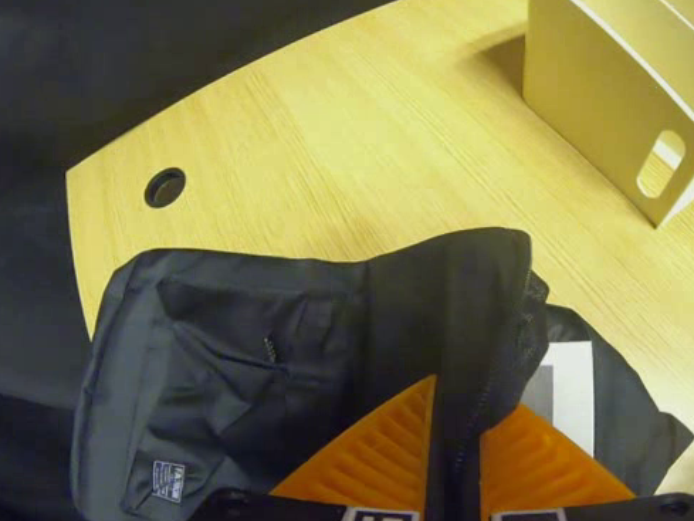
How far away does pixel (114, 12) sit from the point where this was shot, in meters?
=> Approximately 0.377 meters.
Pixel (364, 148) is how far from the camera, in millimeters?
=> 452 millimeters, roughly.
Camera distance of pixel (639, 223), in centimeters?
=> Close to 34.6 centimeters.
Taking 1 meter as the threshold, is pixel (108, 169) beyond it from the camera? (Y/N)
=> N
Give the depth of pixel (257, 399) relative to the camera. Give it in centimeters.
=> About 31.4 centimeters.
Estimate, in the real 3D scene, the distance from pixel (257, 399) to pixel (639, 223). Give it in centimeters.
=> ~36.3 centimeters
